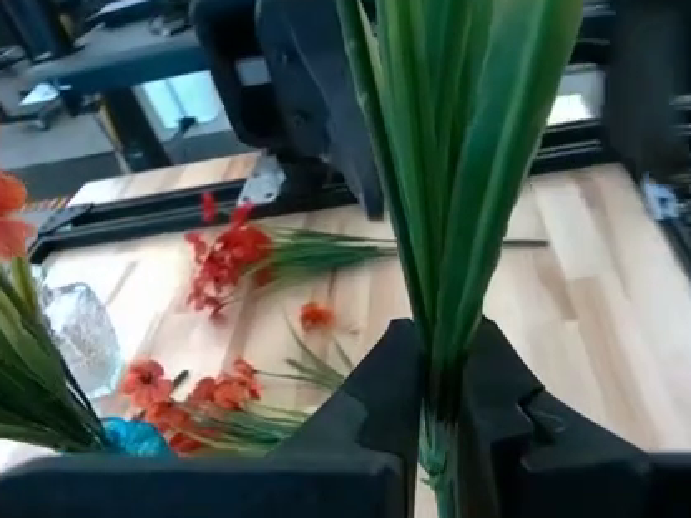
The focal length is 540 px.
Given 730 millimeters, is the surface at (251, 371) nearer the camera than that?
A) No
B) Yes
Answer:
B) Yes
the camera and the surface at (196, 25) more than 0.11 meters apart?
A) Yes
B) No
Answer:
A) Yes
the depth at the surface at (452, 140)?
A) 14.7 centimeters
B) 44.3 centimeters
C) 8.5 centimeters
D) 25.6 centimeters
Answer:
C) 8.5 centimeters
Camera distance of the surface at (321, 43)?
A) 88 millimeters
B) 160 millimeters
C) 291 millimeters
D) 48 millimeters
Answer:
B) 160 millimeters
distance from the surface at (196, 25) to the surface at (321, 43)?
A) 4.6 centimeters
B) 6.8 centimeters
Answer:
A) 4.6 centimeters
